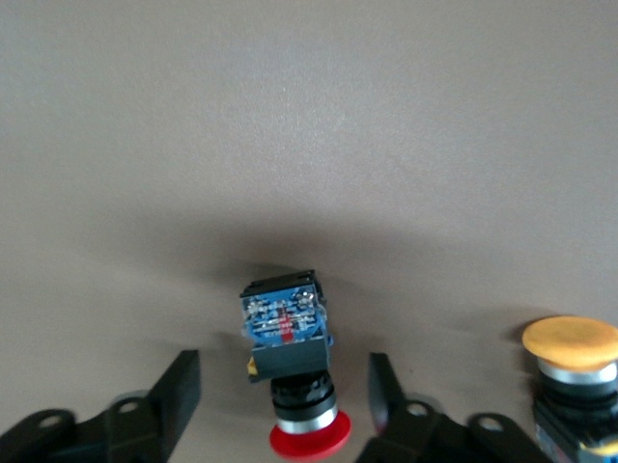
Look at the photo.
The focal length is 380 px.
| true distance pixel x=361, y=47 to pixel x=267, y=176 | 7 centimeters. |
| pixel x=603, y=177 distance from pixel x=261, y=260 | 17 centimeters. |
| pixel x=603, y=177 range from camera | 18 centimeters. |
| pixel x=261, y=260 depth (from camera) | 18 centimeters. |
| pixel x=30, y=233 camera range | 18 centimeters. |
| Euclidean distance pixel x=30, y=233 to pixel x=512, y=306 | 24 centimeters. |
